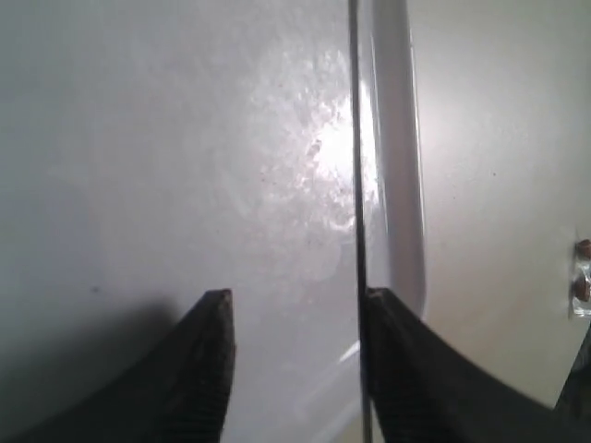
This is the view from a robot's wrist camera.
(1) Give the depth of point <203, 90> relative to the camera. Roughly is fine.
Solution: roughly 13 centimeters
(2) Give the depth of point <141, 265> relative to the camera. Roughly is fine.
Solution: roughly 12 centimeters
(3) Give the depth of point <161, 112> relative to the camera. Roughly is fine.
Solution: roughly 12 centimeters
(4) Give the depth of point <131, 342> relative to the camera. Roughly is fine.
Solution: roughly 11 centimeters
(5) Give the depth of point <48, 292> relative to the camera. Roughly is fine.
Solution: roughly 10 centimeters
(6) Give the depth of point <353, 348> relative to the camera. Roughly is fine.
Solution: roughly 19 centimeters
